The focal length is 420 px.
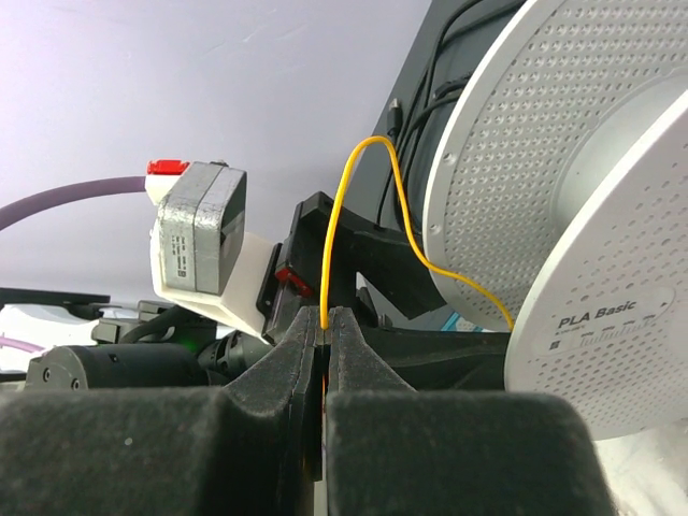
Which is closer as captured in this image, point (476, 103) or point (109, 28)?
point (476, 103)

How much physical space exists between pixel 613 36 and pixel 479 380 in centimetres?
13.5

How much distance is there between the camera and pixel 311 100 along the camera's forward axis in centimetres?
59.6

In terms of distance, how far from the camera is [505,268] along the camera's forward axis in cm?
19.1

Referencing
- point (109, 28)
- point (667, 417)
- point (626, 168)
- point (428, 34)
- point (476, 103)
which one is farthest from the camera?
point (109, 28)

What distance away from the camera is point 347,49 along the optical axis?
1.842ft

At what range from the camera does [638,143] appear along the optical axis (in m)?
0.084

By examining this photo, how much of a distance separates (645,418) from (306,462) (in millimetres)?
180

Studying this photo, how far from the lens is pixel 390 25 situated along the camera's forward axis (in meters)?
0.553

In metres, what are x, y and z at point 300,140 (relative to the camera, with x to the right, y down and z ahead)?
(-0.070, -0.180, 0.633)

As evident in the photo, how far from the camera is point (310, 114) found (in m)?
0.609

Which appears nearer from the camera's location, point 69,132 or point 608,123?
point 608,123

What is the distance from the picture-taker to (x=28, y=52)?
1.579 ft

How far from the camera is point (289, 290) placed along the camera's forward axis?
0.643 ft

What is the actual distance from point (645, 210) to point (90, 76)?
60.5 centimetres

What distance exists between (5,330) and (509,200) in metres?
0.426

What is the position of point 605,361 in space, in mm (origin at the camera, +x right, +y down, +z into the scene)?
(85, 33, 137)
